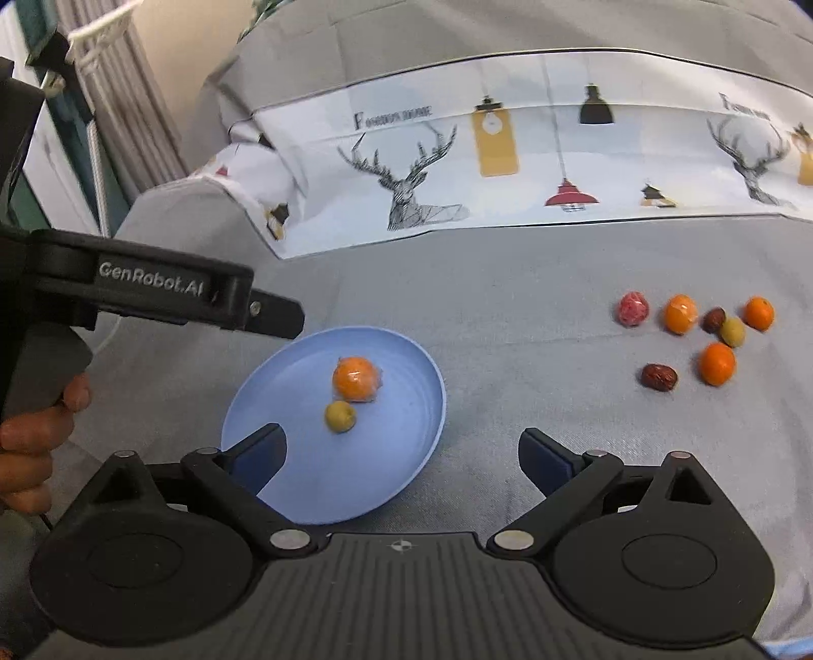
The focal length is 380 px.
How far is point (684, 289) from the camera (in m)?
0.33
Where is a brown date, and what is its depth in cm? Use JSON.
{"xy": [659, 377], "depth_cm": 25.8}
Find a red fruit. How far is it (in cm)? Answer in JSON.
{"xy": [633, 308], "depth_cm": 30.9}
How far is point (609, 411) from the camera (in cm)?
26.4
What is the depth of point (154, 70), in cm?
69.1
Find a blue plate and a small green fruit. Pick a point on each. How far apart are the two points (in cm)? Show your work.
Blue plate: pixel (407, 356), depth ≈ 33.8 cm
Small green fruit: pixel (341, 417), depth ≈ 30.3 cm
Difference in the image plane ≈ 7.2 cm
Depth difference = 33.8 - 30.3 = 3.5 cm
Straight-line distance = sqrt(difference in the image plane^2 + depth difference^2) = sqrt(7.2^2 + 3.5^2) = 8.0 cm
